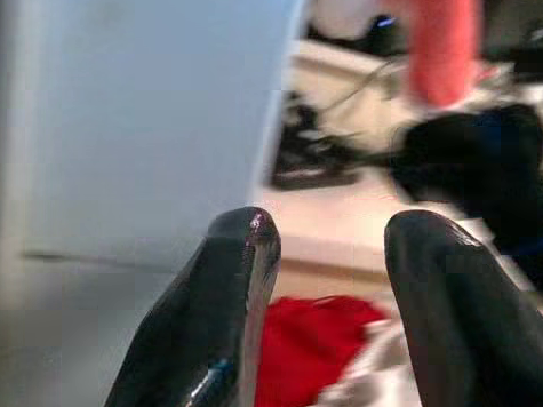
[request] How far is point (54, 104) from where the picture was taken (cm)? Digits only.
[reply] 24
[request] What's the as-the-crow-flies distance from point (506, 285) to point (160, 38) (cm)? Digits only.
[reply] 22
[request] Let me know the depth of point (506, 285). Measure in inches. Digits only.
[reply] 3
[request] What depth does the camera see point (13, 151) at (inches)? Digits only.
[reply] 9
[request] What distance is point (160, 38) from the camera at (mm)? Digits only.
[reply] 243
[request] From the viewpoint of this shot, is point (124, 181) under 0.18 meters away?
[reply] No.
